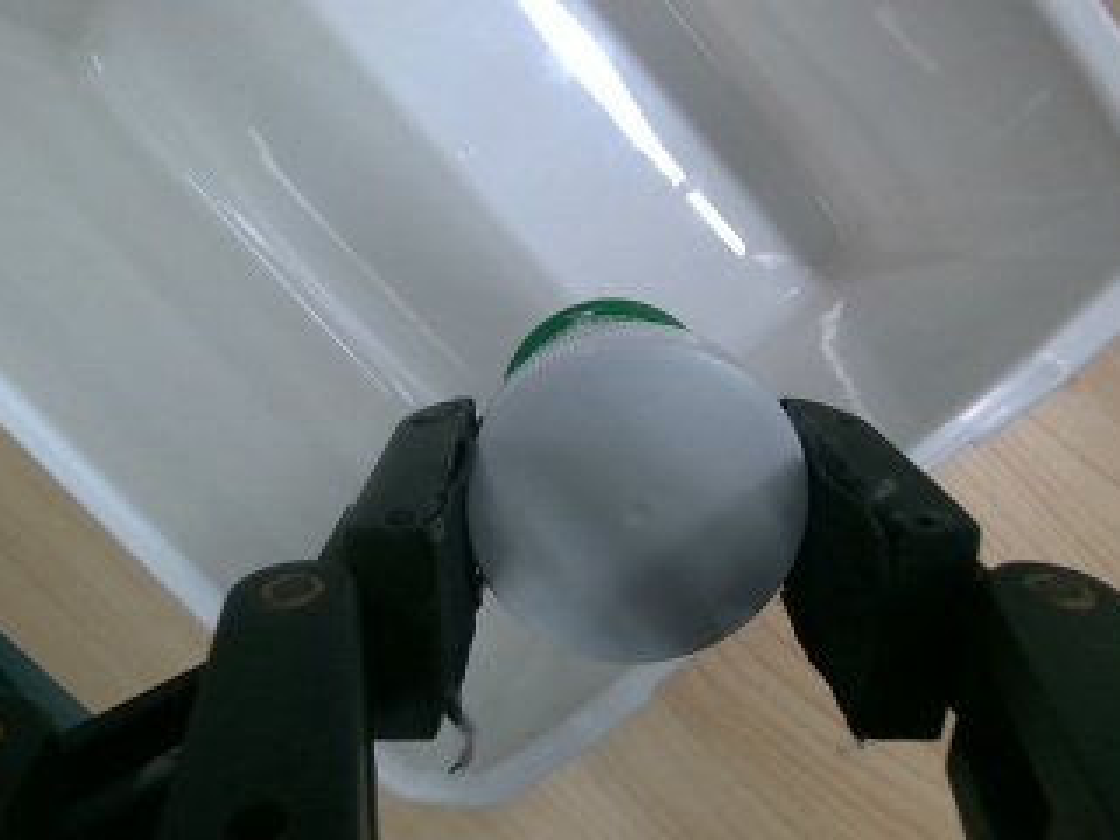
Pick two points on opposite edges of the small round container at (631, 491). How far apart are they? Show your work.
Physical size ≈ 3.6 cm
Opposite edges: (562, 634), (714, 346)
Apparent size = sqrt((714 - 562)^2 + (634 - 346)^2) = 326 px
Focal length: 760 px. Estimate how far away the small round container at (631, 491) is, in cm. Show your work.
Depth = focal length * physical size / apparent size = 760 * 3.6 / 326 = 8.4 cm
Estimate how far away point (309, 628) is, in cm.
6.4
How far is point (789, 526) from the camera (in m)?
0.085
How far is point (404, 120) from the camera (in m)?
0.240
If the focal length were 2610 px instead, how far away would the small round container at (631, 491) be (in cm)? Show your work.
Depth = focal length * physical size / apparent size = 2610 * 3.6 / 326 = 28.8 cm
